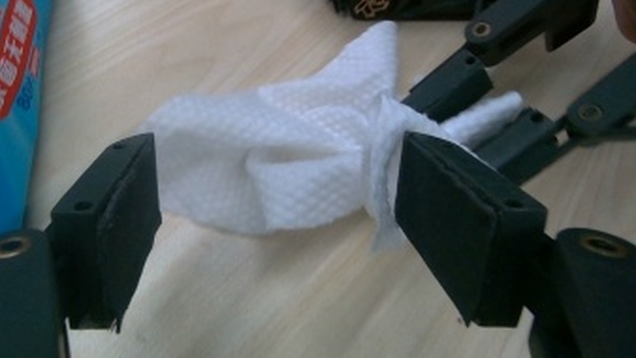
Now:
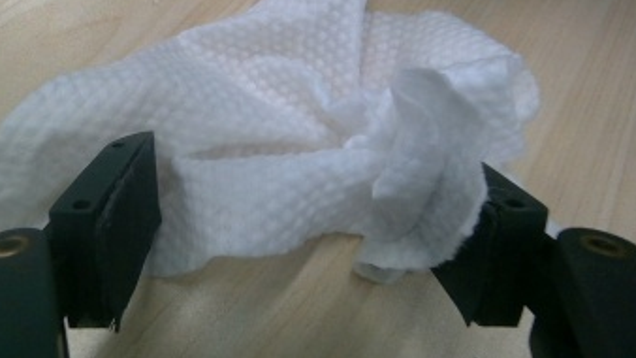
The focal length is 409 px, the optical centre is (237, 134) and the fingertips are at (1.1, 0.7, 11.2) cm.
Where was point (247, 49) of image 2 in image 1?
[307, 102]
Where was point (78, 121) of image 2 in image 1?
[195, 125]
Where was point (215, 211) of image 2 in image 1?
[264, 198]
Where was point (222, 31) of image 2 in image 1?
[292, 88]
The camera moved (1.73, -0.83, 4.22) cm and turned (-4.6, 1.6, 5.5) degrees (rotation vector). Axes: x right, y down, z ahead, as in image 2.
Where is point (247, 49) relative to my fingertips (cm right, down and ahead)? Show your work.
Same point in image 1: (307, 102)
Lens distortion: small
Without the rotation = (307, 102) rotated by (4.6, -1.6, -5.5) degrees = (291, 63)
Disparity in x = 291 − 247 = 44 px
Pixels from centre = 291 − 237 = 54 px
Depth = (focal length × move right − pixels from centre × move ahead) ÷ disparity = (409 × 1.73 − 54 × 4.22) ÷ 44 = (707.57 − 227.88) ÷ 44 = 479.69 ÷ 44 = 10.9 cm
Right of the camera = (x − centre x) × depth ÷ focal length = (247 − 237) × 10.9 ÷ 409 = 0.3 cm
Down from the camera = (y − centre y) × depth ÷ focal length = (49 − 134) × 10.9 ÷ 409 = -2.3 cm
Offset = (right, down, depth) − fingertips = (0.3, -2.3, 10.9) − (1.1, 0.7, 11.2) = (-0.8, -3.0, -0.3) cm
Between the fingers? no
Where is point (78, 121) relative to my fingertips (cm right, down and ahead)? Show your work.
Same point in image 1: (195, 125)
Lens distortion: small
Without the rotation = (195, 125) rotated by (4.6, -1.6, -5.5) degrees = (181, 97)
Disparity in x = 181 − 78 = 103 px
Pixels from centre = 181 − 237 = -56 px
Depth = (focal length × move right − pixels from centre × move ahead) ÷ disparity = (409 × 1.73 − (-56) × 4.22) ÷ 103 = (707.57 − (-236.32)) ÷ 103 = 943.89 ÷ 103 = 9.2 cm
Right of the camera = (x − centre x) × depth ÷ focal length = (78 − 237) × 9.2 ÷ 409 = -3.6 cm
Down from the camera = (y − centre y) × depth ÷ focal length = (121 − 134) × 9.2 ÷ 409 = -0.3 cm
Offset = (right, down, depth) − fingertips = (-3.6, -0.3, 9.2) − (1.1, 0.7, 11.2) = (-4.7, -1.0, -2.0) cm
Between the fingers? maybe
